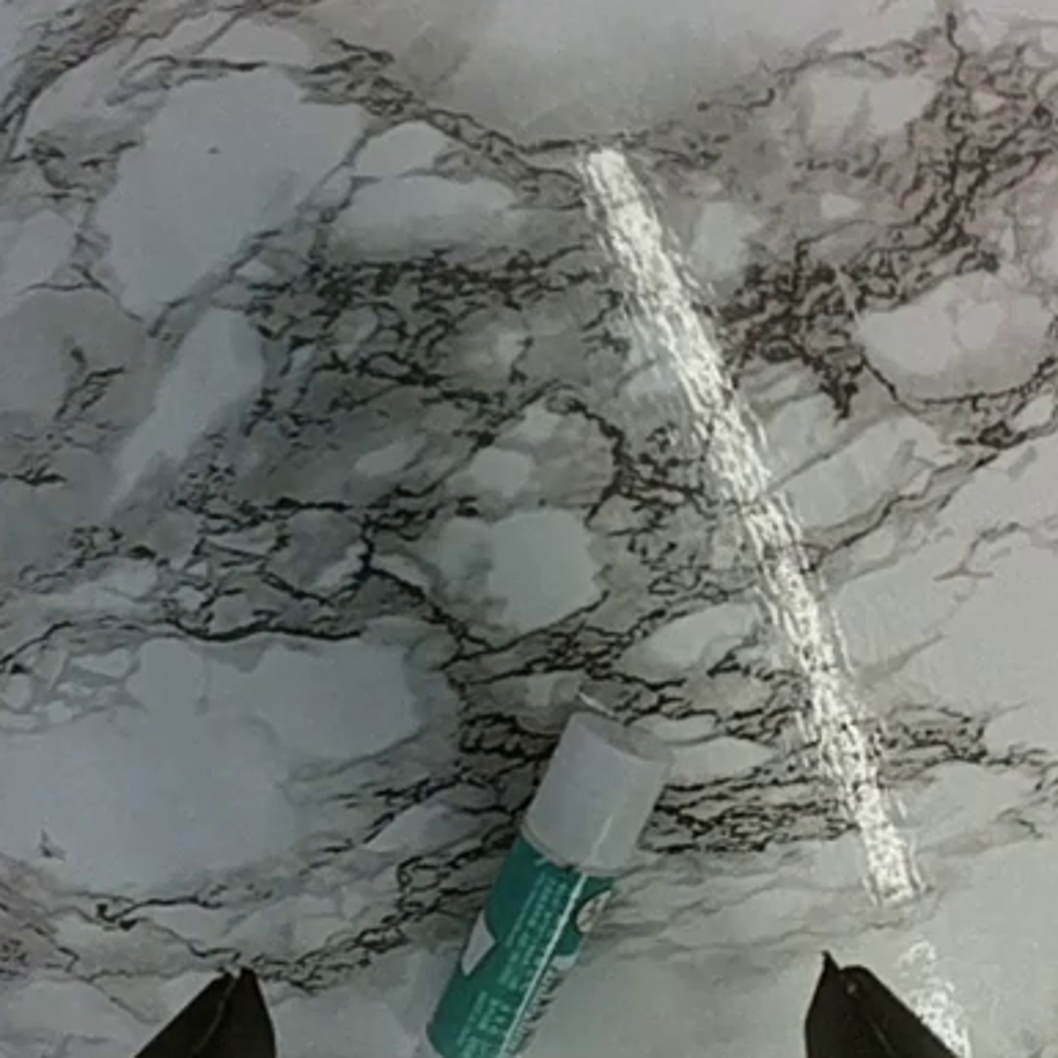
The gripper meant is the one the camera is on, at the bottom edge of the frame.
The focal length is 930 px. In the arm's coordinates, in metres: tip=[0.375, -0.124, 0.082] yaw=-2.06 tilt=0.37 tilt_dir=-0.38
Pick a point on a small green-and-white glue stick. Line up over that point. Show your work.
Small green-and-white glue stick: at (603, 784)
Going straight down, the gripper lands at: (555, 842)
Offset right in the image ≈ 0.008 m
Offset up in the image ≈ 0.010 m
Image right, in the arm's axes = (cos(yaw), sin(yaw)) = (cos(-2.06), sin(-2.06)) = (-0.470, -0.883)
Image up, in the arm's axes = (-sin(yaw), cos(yaw)) = (0.883, -0.470)
Move = offset right × image right + offset up × image up = 0.008 × (-0.470, -0.883) + 0.010 × (0.883, -0.470) = (0.005, -0.012) m
New position = tip + move = (0.375, -0.124) + (0.005, -0.012) = (0.380, -0.136) m
Distance to move = √(0.005² + (-0.012)²) = 0.013 m
Lined up before the move (within 0.02 m)? 0.013 < 0.02, so yes
